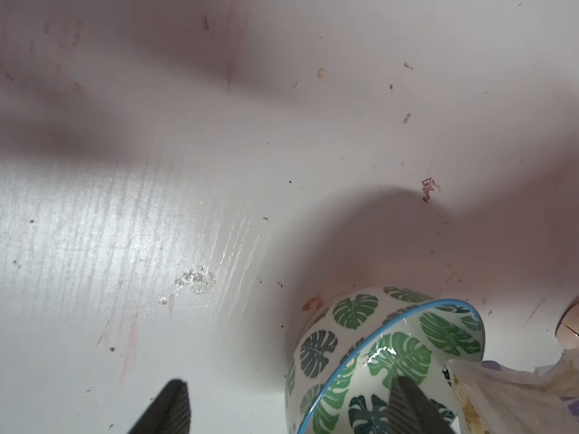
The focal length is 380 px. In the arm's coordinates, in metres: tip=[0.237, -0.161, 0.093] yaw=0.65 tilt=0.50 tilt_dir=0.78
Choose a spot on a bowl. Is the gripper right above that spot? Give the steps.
Bowl: pixel (340, 430)
Spot straight below the gripper: (197, 237)
Error right in the image ≈ 0.065 m
Error up in the image ≈ -0.129 m
Image right, in the arm's axes = (cos(yaw), sin(yaw)) = (cos(0.65), sin(0.65)) = (0.796, 0.605)
Image up, in the arm's axes = (-sin(yaw), cos(yaw)) = (-0.605, 0.796)
Move = error right × image right + error up × image up = 0.065 × (0.796, 0.605) + (-0.129) × (-0.605, 0.796) = (0.130, -0.063) m
New position = tip + move = (0.237, -0.161) + (0.130, -0.063) = (0.367, -0.224) m
Distance to move = √(0.130² + (-0.063)²) = 0.144 m
Lined up (within 0.02 m)? 0.144 ≥ 0.02, so no
